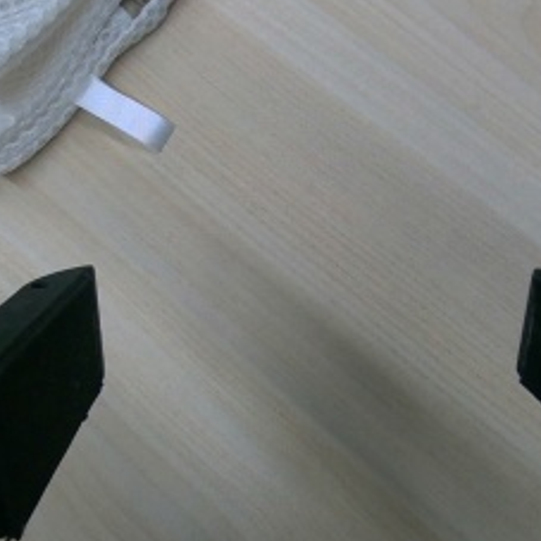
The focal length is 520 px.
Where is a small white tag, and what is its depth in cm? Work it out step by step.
Position in the image: (103, 101)
Edge pixels: (86, 90), (167, 140)
Apparent span = √((167 − 86)² + (140 − 90)²) = 95 px
True span ≈ 3.1 cm
Depth = focal length × true span / apparent span = 520 × 3.1 / 95 = 17.0 cm
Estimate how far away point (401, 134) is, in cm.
15.6
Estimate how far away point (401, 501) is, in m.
0.142
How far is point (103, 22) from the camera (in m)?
0.160
